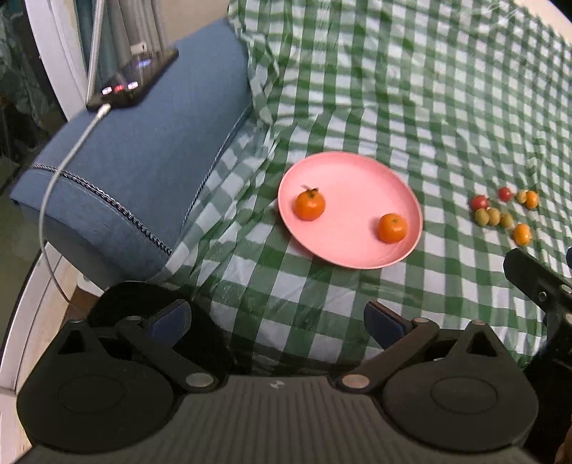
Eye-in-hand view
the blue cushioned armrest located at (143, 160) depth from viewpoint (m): 0.221
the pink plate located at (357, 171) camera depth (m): 0.386
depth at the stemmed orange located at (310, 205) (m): 0.325
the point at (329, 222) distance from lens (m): 0.341
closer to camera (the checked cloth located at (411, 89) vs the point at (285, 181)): point at (285, 181)
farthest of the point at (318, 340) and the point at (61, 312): point at (61, 312)
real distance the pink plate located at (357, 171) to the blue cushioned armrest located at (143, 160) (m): 0.300
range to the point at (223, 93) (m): 0.335
